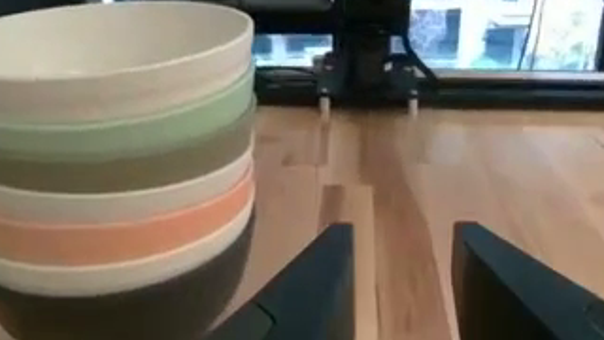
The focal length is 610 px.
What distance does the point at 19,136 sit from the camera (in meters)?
0.250

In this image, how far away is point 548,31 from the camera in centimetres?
356.4

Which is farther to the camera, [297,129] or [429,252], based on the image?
[297,129]

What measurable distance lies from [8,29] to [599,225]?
439mm

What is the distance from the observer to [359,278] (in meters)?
0.425

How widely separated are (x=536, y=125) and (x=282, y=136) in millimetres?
294

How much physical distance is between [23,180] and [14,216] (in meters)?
0.018

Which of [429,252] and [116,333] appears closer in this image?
[116,333]

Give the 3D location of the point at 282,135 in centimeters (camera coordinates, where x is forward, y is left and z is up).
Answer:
(67.7, 2.0, 3.9)

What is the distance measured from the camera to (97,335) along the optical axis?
0.949ft

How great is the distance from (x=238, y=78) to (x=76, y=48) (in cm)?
11.9

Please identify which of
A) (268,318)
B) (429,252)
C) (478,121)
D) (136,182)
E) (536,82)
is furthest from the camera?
(536,82)

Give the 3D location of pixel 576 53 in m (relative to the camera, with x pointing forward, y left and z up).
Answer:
(3.575, -1.674, 0.705)

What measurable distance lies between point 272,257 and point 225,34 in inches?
7.04

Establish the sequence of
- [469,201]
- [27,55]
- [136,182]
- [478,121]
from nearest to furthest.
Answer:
[136,182], [27,55], [469,201], [478,121]

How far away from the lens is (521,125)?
0.691 m

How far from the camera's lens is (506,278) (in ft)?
0.261

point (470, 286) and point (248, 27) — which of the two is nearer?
point (470, 286)

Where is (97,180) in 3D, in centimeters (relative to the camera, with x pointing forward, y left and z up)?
(26.0, 8.3, -0.4)

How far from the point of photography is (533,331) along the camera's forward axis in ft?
0.226

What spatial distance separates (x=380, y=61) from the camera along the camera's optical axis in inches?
29.30

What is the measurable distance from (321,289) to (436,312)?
33.0 centimetres

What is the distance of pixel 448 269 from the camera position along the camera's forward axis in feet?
1.415
